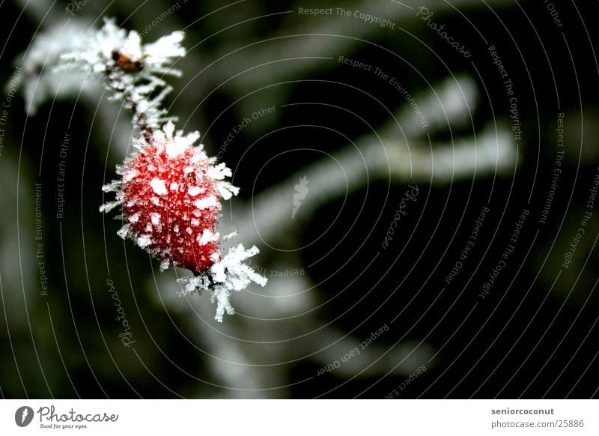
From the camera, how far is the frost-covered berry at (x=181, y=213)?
9.3 centimetres

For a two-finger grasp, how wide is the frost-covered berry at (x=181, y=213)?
1.2 centimetres

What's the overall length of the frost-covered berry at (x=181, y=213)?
2.1 centimetres

